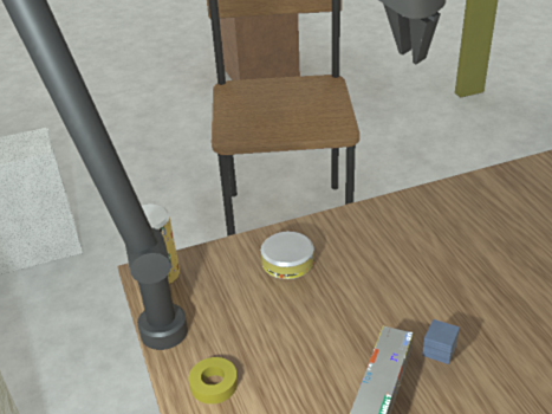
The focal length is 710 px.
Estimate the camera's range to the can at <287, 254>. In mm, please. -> 1112
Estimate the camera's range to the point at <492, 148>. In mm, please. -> 2812
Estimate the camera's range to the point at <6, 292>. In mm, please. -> 2279
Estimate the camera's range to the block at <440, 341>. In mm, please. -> 950
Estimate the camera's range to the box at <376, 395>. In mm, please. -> 883
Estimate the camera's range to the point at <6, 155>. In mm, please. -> 2170
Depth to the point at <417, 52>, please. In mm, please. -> 845
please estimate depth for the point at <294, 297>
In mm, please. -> 1085
